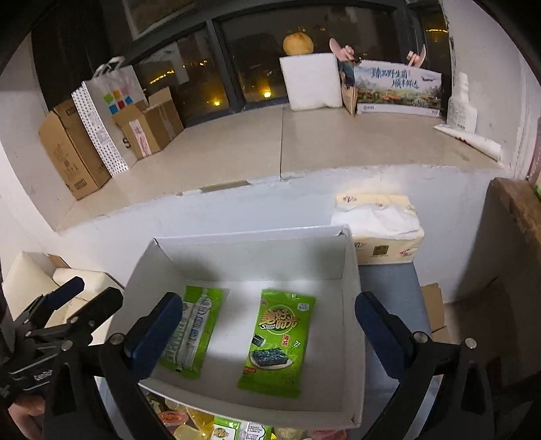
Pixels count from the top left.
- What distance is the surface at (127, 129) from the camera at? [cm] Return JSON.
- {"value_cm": 54.2}
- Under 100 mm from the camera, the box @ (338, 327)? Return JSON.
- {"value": false}
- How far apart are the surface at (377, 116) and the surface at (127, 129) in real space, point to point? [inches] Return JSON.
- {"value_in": 31.2}
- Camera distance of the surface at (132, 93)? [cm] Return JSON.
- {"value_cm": 57.0}
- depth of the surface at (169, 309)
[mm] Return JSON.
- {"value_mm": 89}
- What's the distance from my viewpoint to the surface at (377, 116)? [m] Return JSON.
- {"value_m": 0.431}
